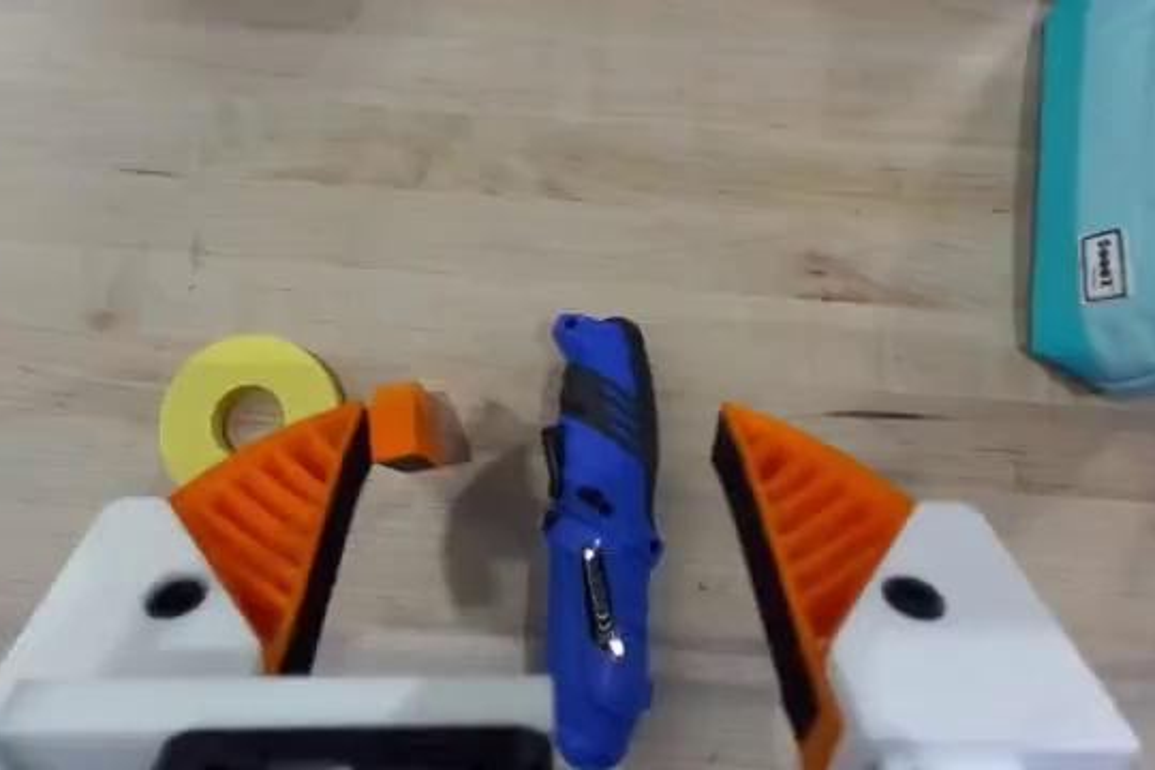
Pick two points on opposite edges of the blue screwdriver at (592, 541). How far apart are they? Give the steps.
Actual span ≈ 5.3 cm
Edge pixels: (544, 543), (660, 540)
Span in pixels = √((660 - 544)² + (543 - 540)²) = 116 px
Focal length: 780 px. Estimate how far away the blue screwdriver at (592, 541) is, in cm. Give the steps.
Depth = focal length · actual span / span in pixels = 780 · 5.3 / 116 = 35.6 cm
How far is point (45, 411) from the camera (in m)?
0.41
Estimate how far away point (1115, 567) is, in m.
0.39
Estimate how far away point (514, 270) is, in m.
0.41
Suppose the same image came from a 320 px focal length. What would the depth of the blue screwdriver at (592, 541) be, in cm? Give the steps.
Depth = focal length · actual span / span in pixels = 320 · 5.3 / 116 = 14.6 cm
